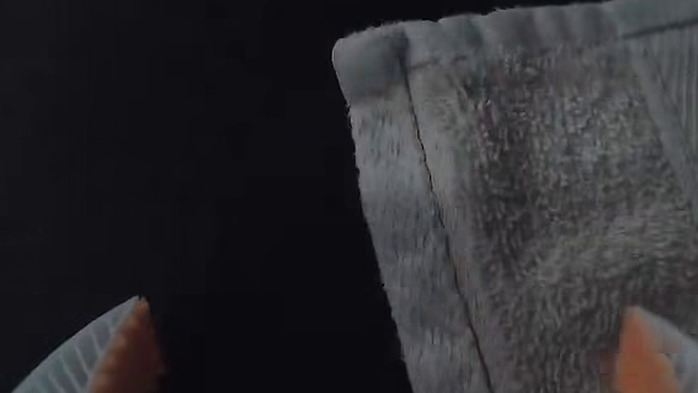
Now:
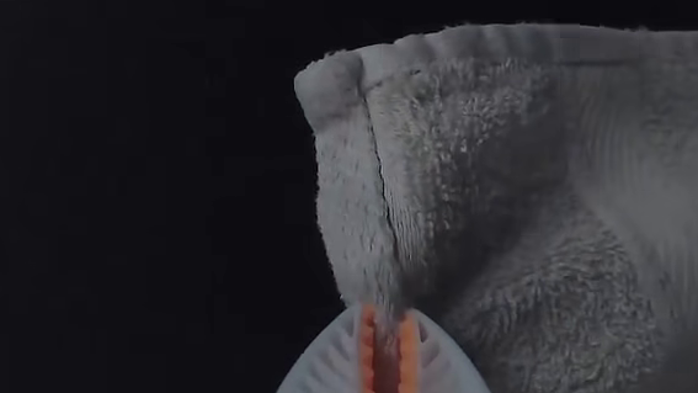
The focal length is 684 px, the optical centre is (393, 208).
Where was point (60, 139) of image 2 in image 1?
[71, 122]
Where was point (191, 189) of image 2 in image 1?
[259, 208]
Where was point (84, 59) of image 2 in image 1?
[113, 8]
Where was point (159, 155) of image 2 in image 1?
[212, 153]
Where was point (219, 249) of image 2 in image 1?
[299, 306]
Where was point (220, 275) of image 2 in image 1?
[299, 346]
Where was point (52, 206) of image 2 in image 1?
[53, 220]
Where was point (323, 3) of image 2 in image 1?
out of view
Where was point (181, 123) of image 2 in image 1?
[248, 105]
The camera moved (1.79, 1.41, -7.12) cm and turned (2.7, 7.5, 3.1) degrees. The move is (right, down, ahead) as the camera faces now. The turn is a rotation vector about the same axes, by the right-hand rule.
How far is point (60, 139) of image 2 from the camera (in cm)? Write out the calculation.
Same point in image 1: (71, 122)
Lens distortion: too large to triangulate
Estimated depth ≈ 20.1 cm
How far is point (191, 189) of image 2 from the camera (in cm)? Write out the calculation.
Same point in image 1: (259, 208)
Lens distortion: too large to triangulate
Estimated depth ≈ 20.1 cm
